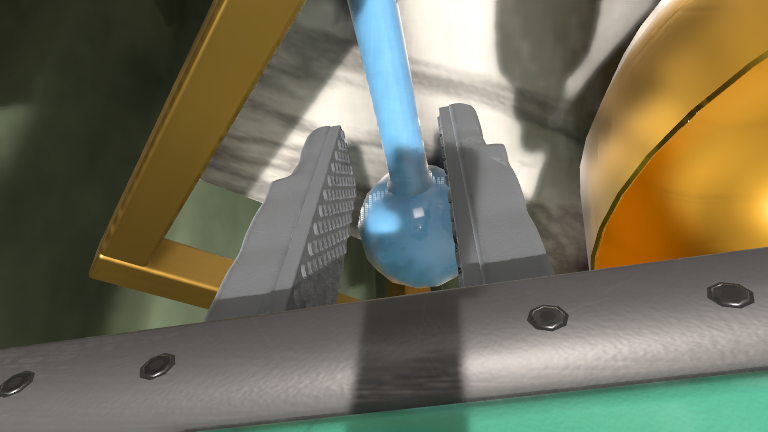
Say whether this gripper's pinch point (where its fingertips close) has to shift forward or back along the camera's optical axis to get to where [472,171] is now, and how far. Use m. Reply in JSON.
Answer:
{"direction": "back", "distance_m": 0.054}

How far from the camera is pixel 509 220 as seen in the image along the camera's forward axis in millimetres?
109

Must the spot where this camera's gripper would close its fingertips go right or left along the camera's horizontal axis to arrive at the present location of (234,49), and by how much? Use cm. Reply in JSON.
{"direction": "left", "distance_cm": 4.2}

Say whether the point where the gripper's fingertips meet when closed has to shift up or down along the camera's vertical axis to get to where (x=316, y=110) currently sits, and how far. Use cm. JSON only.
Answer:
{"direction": "up", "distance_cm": 2.1}

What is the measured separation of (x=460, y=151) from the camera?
141 millimetres

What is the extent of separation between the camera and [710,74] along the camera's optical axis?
0.13 meters

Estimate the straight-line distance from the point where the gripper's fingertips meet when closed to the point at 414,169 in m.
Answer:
0.04

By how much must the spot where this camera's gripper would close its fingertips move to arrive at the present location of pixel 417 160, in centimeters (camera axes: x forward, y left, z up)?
(3.3, -0.9, 0.0)

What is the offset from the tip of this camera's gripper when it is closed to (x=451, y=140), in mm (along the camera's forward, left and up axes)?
(-34, -14, -1)

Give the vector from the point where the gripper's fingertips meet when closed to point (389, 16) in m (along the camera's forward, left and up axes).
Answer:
(-0.003, 0.002, 0.042)

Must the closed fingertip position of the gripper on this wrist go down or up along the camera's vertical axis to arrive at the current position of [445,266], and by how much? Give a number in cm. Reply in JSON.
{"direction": "down", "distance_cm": 4.2}

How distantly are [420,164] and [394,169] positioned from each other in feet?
0.03

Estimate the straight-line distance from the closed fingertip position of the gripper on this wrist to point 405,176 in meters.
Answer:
0.04

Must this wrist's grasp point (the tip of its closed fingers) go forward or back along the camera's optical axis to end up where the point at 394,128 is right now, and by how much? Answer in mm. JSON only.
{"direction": "forward", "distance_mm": 22}

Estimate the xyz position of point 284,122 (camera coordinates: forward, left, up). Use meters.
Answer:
(0.234, 0.041, 0.039)

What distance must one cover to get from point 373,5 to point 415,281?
0.11 meters

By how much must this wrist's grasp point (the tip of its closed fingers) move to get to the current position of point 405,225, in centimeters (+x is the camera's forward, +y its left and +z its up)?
(3.8, -0.5, -2.5)

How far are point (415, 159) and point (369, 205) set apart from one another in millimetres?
31

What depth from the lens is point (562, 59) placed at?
21.5cm

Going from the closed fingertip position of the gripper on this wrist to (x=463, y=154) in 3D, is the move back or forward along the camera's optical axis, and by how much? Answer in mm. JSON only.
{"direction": "back", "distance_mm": 45}
